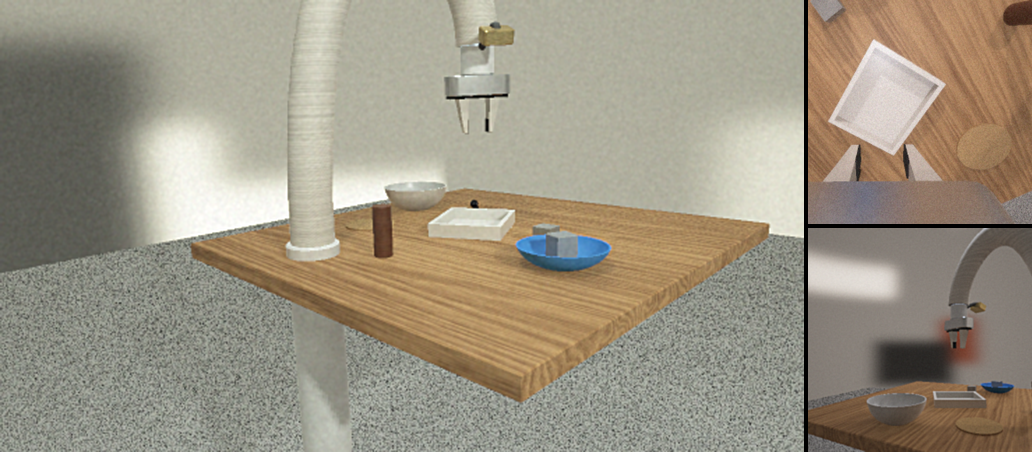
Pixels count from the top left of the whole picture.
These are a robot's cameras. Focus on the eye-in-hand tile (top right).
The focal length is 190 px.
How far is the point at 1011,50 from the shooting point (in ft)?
1.145

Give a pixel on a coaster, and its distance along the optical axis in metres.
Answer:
(983,146), 0.409 metres

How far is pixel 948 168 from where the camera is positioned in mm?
422

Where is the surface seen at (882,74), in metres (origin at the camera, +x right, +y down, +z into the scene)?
(-0.064, -0.064, 0.320)

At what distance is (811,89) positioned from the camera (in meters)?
0.309

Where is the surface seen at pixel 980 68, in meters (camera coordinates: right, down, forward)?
(0.098, -0.075, 0.351)

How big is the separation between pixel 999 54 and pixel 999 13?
63mm

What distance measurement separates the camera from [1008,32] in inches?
13.24

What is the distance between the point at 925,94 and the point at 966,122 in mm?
97

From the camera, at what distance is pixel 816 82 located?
1.004 ft

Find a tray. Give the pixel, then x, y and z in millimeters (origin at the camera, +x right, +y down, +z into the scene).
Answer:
[885,98], at (-61, -23, 338)

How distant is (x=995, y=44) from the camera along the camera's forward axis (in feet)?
1.117

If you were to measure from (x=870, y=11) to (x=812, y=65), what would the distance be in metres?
0.129

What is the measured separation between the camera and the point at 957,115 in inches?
14.93

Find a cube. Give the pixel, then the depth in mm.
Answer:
(828, 4), 240 mm

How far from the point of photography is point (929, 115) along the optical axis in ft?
1.211
